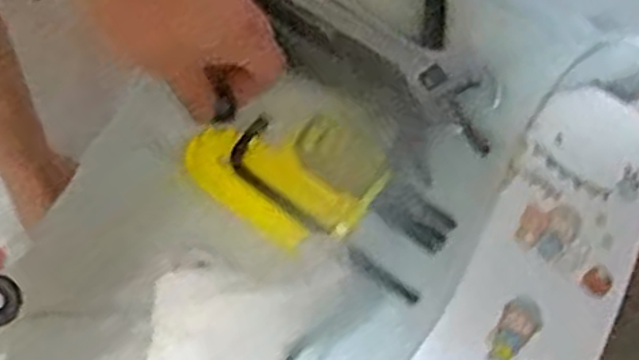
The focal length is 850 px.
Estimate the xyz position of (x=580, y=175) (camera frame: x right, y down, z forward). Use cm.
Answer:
(17.0, -0.3, 55.0)

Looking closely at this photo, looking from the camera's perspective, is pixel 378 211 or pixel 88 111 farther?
pixel 88 111

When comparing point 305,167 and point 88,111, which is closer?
point 305,167

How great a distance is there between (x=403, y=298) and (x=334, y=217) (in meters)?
0.07

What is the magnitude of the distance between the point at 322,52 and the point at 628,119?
0.21m

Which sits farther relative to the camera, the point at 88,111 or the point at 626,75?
the point at 88,111

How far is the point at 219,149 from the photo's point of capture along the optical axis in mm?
551

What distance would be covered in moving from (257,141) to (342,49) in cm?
8.3

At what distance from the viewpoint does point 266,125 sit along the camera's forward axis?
54.6 cm

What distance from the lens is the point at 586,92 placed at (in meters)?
0.56

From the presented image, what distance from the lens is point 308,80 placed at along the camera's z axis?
55.6 cm

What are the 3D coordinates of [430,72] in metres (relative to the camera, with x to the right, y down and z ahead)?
(0.071, -0.069, 0.545)

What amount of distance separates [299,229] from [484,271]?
118 mm

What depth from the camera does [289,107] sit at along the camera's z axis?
1.812 feet

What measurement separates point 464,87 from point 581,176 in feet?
0.32

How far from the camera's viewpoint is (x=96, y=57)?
1040mm

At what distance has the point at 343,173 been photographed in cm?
53.9

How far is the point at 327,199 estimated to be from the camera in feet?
1.76

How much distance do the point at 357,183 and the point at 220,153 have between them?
0.09m

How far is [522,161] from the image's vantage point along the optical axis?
0.55 meters

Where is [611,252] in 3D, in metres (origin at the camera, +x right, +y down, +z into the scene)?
(0.184, 0.046, 0.531)
